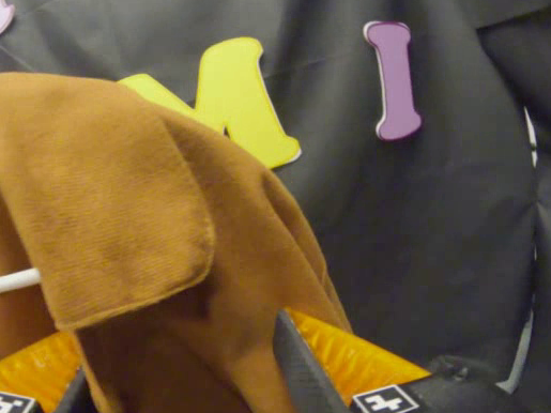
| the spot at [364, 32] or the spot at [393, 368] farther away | the spot at [364, 32] |
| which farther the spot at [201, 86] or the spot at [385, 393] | the spot at [201, 86] |
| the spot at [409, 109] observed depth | 73 cm |
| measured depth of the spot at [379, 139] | 73 cm |
